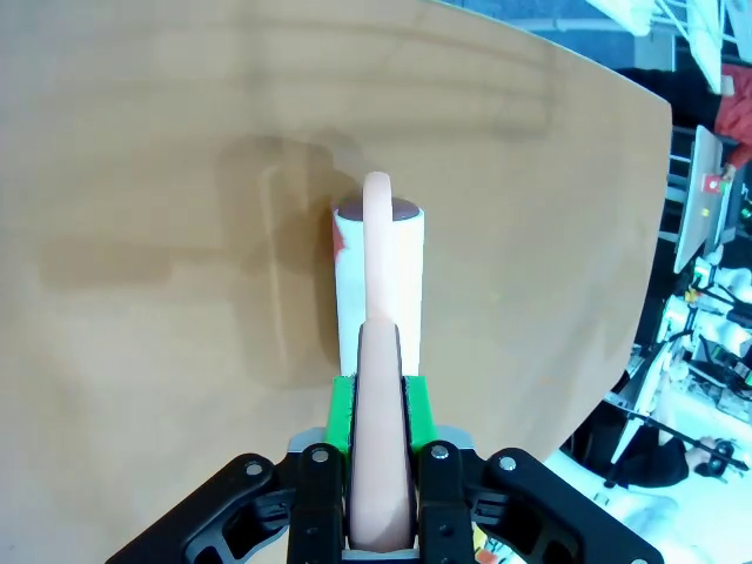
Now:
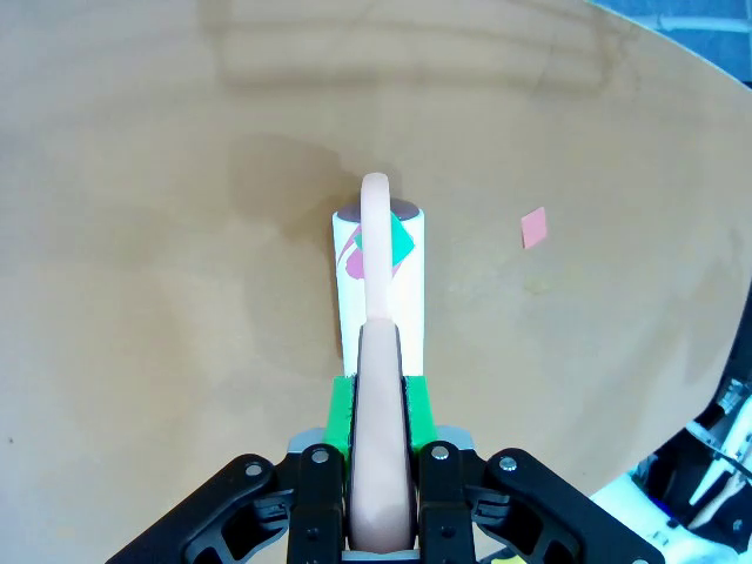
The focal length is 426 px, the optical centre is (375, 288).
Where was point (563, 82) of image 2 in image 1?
[514, 121]
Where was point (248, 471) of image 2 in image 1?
on the gripper
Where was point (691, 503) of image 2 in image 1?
[613, 461]
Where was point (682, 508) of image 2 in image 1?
[604, 466]
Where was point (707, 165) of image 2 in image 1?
[619, 171]
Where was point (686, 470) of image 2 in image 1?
[601, 431]
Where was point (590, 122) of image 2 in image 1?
[532, 153]
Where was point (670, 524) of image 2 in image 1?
[607, 485]
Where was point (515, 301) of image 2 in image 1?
[475, 321]
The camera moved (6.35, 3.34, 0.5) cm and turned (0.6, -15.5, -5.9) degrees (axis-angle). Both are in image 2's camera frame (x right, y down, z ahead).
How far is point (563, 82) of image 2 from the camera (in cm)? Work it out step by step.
Same point in image 1: (514, 121)
Lens distortion: too large to triangulate
Depth ≈ 25.2 cm
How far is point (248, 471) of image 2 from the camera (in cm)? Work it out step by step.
Same point in image 1: it moves with the camera, so can't triangulate
Depth ≈ 10.4 cm
